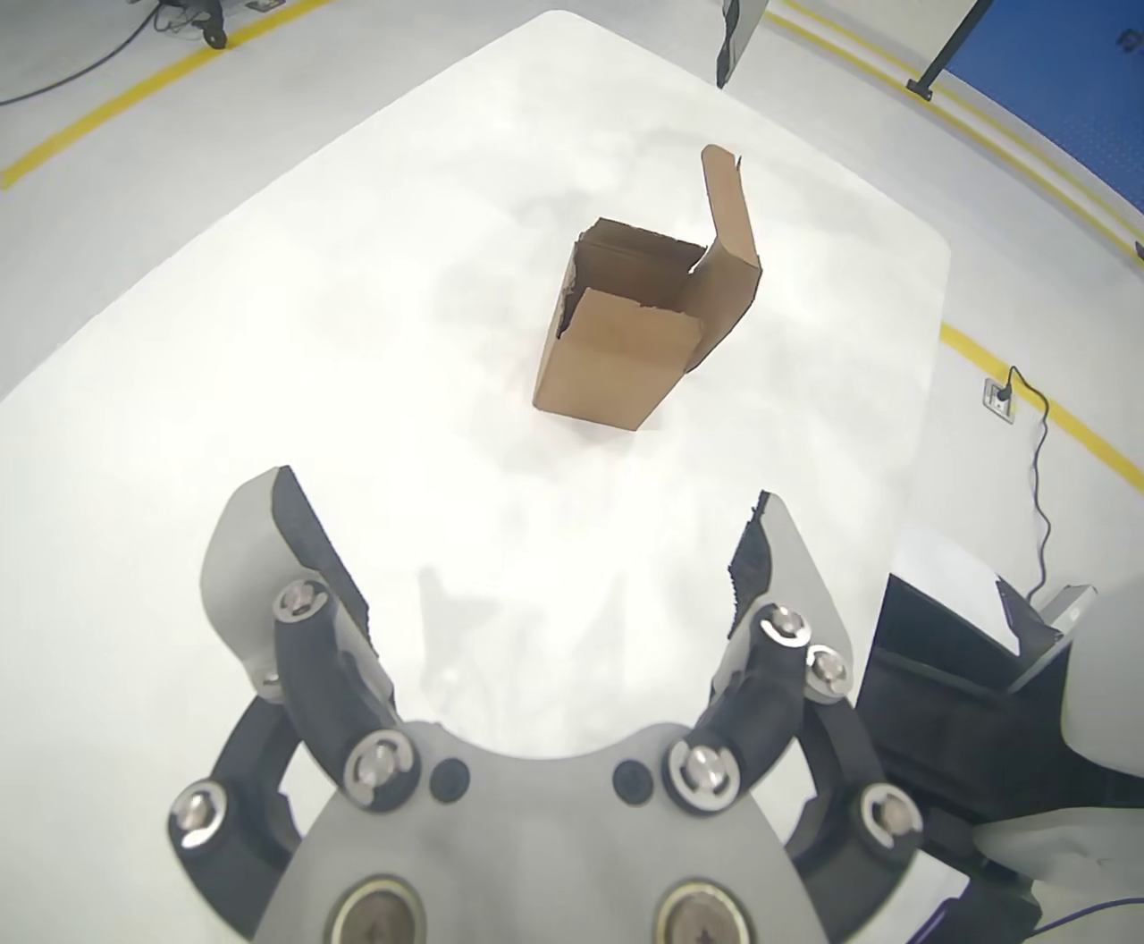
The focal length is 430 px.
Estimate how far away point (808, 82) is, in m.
1.73
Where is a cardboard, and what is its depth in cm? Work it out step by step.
Location: (593, 368)
Edge pixels: (536, 406), (742, 194)
Apparent span = sqrt((742 - 536)^2 + (406 - 194)^2) = 296 px
Real span: about 17.0 cm
Distance = focal length * real span / apparent span = 430 * 17.0 / 296 = 24.7 cm
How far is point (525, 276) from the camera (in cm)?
35.4
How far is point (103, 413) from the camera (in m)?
0.25
